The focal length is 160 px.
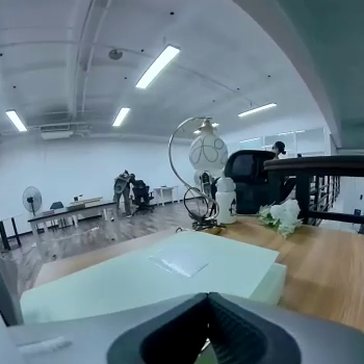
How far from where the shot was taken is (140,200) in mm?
5228

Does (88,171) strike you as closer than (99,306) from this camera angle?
No

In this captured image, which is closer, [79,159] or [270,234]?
[270,234]

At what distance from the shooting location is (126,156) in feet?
18.164

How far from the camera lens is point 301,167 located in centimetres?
54.7

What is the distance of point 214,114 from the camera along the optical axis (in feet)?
19.188

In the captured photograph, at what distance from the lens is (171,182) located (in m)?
6.250

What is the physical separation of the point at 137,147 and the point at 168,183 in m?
1.770

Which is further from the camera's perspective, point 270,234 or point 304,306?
point 270,234

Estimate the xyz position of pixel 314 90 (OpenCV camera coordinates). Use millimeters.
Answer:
(1753, -1389, 1652)

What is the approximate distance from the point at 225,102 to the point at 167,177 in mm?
3385

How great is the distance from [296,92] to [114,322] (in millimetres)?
5630

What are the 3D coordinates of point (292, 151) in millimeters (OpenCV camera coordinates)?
(3343, -1090, 4178)

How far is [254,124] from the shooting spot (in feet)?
16.405

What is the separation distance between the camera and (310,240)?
12.90 inches

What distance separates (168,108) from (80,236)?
4.575 meters

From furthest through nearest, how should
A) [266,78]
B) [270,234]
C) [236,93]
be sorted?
[236,93], [266,78], [270,234]

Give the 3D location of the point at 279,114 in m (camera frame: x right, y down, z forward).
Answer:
(2.921, -2.271, 4.302)

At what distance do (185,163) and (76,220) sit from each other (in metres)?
4.430

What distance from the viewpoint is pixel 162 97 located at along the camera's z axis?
4.644 meters

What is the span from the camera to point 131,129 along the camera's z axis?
5560 millimetres

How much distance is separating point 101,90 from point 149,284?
16.146ft

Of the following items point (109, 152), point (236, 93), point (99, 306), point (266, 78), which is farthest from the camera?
point (109, 152)
